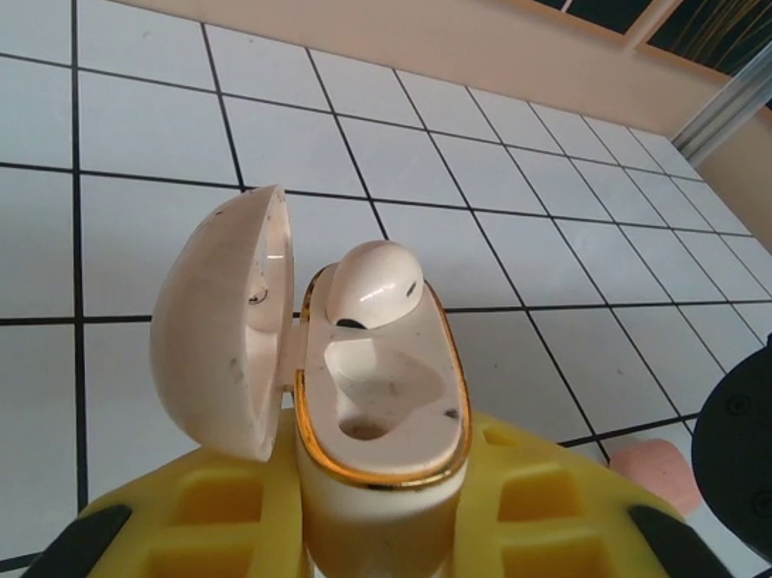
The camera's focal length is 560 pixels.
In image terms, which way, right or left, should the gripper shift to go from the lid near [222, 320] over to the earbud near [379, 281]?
right
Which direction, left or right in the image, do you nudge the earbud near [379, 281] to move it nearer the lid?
left
